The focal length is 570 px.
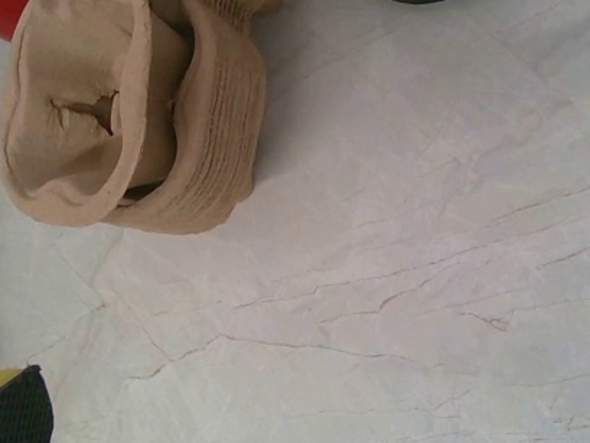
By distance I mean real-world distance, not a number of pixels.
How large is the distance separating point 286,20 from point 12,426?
10.68 inches

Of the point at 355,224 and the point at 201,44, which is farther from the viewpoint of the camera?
the point at 355,224

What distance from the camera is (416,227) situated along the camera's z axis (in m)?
0.27

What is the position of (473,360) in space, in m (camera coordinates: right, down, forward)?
(0.081, 0.062, 0.256)

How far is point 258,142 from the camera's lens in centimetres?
31.4

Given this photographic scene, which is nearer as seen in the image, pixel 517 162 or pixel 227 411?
pixel 517 162

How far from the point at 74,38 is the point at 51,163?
6.0 cm

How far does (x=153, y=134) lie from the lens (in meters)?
0.23

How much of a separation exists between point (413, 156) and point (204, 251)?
0.419ft

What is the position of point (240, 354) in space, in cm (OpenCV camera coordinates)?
(-2.9, 7.0, 30.6)

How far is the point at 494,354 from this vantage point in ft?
0.83

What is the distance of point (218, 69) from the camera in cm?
23.2

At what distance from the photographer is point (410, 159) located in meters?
0.28

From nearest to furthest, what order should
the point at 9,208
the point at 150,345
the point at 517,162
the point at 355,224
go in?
the point at 517,162 → the point at 355,224 → the point at 150,345 → the point at 9,208

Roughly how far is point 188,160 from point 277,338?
0.373 feet

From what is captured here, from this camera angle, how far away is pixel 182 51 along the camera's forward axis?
0.24 meters

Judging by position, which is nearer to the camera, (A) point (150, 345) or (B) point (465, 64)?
(B) point (465, 64)

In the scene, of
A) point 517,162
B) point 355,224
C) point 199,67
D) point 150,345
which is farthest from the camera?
point 150,345

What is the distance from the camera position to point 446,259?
265 mm

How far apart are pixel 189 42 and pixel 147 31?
0.05 meters

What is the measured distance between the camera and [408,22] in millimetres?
284

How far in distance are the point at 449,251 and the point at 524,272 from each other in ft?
0.11

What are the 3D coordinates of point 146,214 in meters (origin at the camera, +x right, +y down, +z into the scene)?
(-0.061, -0.003, 0.235)
